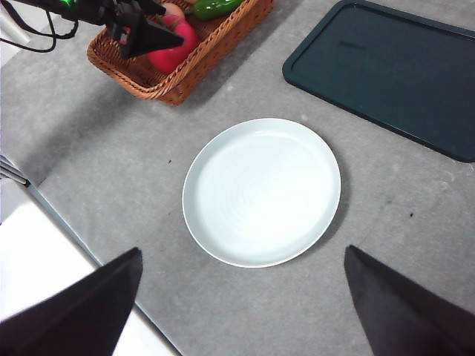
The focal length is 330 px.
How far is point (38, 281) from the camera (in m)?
0.433
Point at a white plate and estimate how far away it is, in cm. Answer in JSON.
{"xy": [261, 191], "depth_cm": 39.5}
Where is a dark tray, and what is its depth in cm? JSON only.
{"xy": [401, 73], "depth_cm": 40.9}
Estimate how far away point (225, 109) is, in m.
0.470
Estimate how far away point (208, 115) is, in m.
0.474
